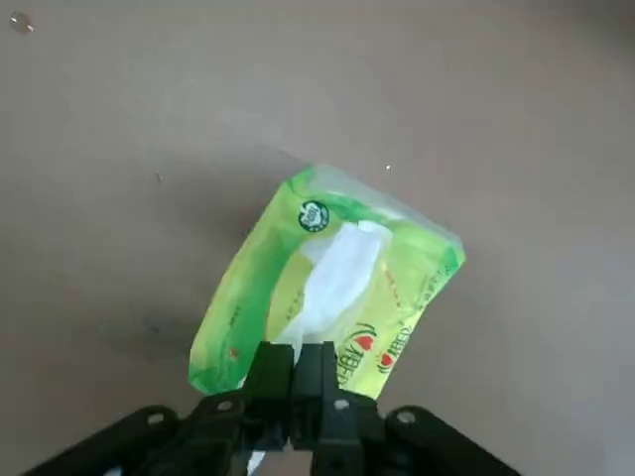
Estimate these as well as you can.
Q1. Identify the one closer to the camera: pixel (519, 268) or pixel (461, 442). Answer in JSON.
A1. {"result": "pixel (461, 442)"}

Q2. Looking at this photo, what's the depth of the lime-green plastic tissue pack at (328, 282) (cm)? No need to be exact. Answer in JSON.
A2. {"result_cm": 16}

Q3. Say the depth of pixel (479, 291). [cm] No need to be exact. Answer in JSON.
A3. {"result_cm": 25}

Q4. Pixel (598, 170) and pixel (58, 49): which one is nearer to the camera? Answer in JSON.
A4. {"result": "pixel (58, 49)"}

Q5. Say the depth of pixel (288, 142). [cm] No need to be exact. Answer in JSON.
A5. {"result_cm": 23}

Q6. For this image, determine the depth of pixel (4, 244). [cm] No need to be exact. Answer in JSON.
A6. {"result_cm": 23}

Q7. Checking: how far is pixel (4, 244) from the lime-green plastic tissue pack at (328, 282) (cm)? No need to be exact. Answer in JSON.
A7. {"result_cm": 20}

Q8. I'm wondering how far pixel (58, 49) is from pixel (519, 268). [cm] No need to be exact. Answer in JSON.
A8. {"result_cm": 31}

